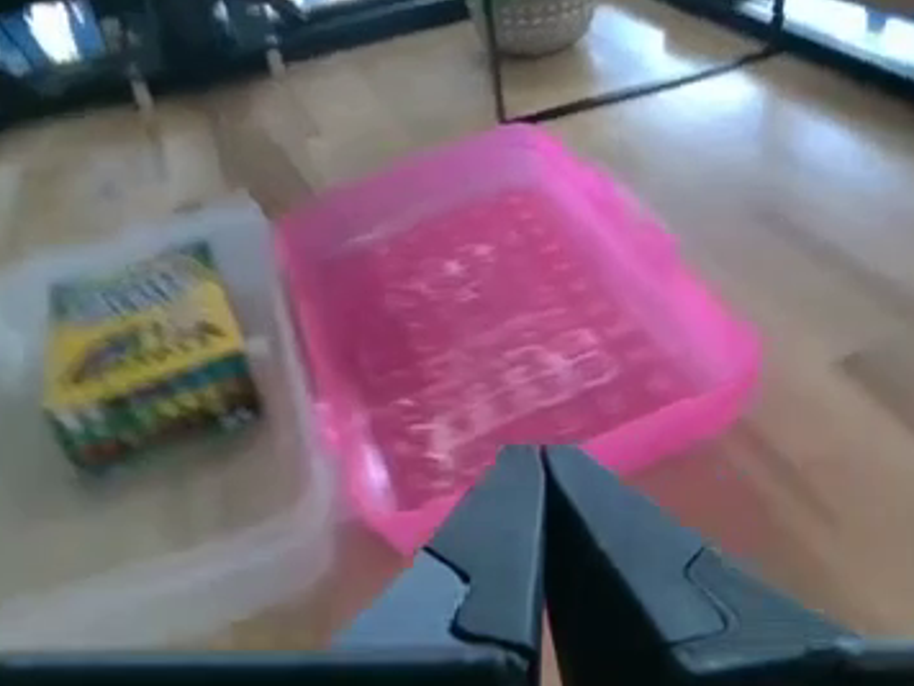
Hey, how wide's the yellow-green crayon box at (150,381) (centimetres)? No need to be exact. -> 7 cm.
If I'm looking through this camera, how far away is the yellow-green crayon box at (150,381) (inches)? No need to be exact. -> 12 in.
